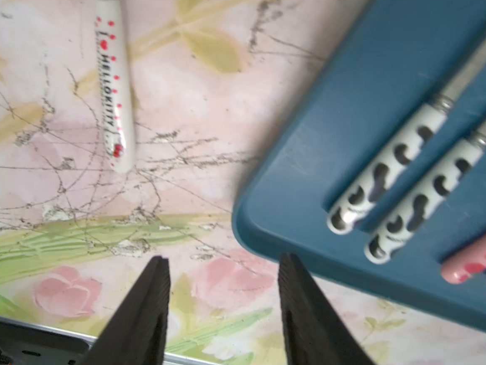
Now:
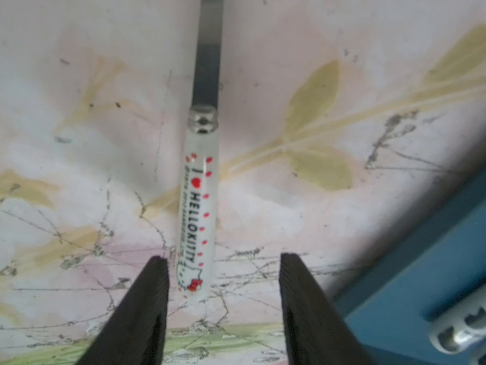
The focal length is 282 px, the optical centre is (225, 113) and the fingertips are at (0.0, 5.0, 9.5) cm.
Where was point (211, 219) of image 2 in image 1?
[123, 84]
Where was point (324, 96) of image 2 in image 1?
out of view
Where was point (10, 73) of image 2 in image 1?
out of view
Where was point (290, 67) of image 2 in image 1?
out of view
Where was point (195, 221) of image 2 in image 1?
[108, 83]
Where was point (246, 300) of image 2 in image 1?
[173, 188]
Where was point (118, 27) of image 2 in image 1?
out of view
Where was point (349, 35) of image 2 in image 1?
out of view
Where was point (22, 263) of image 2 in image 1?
out of view
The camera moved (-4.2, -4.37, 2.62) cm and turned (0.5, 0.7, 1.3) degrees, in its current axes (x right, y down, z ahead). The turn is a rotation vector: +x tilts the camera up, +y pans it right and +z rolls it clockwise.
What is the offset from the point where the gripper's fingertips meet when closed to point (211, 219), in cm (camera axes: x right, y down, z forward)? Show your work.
Same point in image 1: (123, 84)
Lens distortion: small
Without the rotation = (123, 84) rotated by (-0.5, -0.7, -1.3) degrees = (119, 89)
Parallax in y = 89 - 219 = -130 px
Pixels from centre = 89 - 113 = -24 px
Depth = (focal length × move down - pixels from centre × move ahead) / parallax = (282 × (-4.37) - (-24) × 2.62) / (-130) = (-1232.34 - (-62.88)) / (-130) = -1169.46 / (-130) = 9.0 cm
Right of the camera ≈ -0.4 cm
Down from the camera ≈ 3.2 cm
From the fingertips = (right, down, depth) - fingertips = (-0.4, 3.2, 9.0) - (0.0, 5.0, 9.5) = (-0.4, -1.8, -0.5) cm
Would the fingertips close on that exact spot? no
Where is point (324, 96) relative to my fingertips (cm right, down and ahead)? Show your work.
Same point in image 1: out of view, so can't triangulate
Depth ≈ 8.8 cm
Right of the camera = (x - centre x) × depth / focal length = (324 - 225) × 8.8 / 282 = 3.1 cm
Down from the camera = (y - centre y) × depth / focal length = (96 - 113) × 8.8 / 282 = -0.5 cm
From the fingertips = (right, down, depth) - fingertips = (3.1, -0.5, 8.8) - (0.0, 5.0, 9.5) = (3.1, -5.5, -0.7) cm
Would the fingertips close on that exact spot? no
